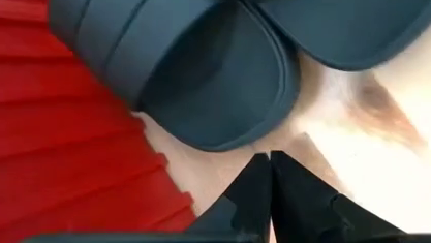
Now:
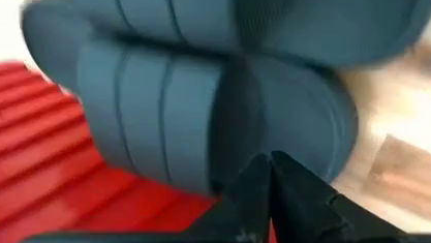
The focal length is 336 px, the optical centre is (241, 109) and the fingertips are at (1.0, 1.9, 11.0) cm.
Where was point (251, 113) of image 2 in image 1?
[212, 54]
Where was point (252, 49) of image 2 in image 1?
[251, 0]
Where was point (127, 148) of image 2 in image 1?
[82, 18]
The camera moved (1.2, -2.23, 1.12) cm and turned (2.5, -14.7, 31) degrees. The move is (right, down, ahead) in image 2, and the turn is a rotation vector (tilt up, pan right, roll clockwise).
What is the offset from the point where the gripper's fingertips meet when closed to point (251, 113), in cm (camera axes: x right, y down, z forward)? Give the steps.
In image 1: (212, 54)
Lens distortion: small
With the camera's turn undone = (212, 54) rotated by (-2.5, 14.7, -31) degrees = (274, 68)
Parallax in y = 68 - 113 = -45 px
Pixels from centre = 68 - 109 = -41 px
Depth = (focal length * move down - pixels from centre * move ahead) / parallax = (336 * (-2.23) - (-41) * 1.12) / (-45) = (-749.28 - (-45.92)) / (-45) = -703.36 / (-45) = 15.6 cm
Right of the camera = (x - centre x) * depth / focal length = (251 - 241) * 15.6 / 336 = 0.5 cm
Down from the camera = (y - centre y) * depth / focal length = (113 - 109) * 15.6 / 336 = 0.2 cm
From the fingertips = (right, down, depth) - fingertips = (0.5, 0.2, 15.6) - (1.0, 1.9, 11.0) = (-0.5, -1.7, 4.6) cm
Between the fingers? no
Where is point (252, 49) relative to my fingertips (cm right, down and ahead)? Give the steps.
In image 1: (251, 0)
Lens distortion: small
With the camera's turn undone = (251, 0) rotated by (-2.5, 14.7, -31) degrees = (279, 1)
Parallax in y = 1 - 49 = -48 px
Pixels from centre = 1 - 109 = -108 px
Depth = (focal length * move down - pixels from centre * move ahead) / parallax = (336 * (-2.23) - (-108) * 1.12) / (-48) = (-749.28 - (-120.96)) / (-48) = -628.32 / (-48) = 13.1 cm
Right of the camera = (x - centre x) * depth / focal length = (252 - 241) * 13.1 / 336 = 0.4 cm
Down from the camera = (y - centre y) * depth / focal length = (49 - 109) * 13.1 / 336 = -2.3 cm
From the fingertips = (right, down, depth) - fingertips = (0.4, -2.3, 13.1) - (1.0, 1.9, 11.0) = (-0.6, -4.2, 2.1) cm
Between the fingers? no
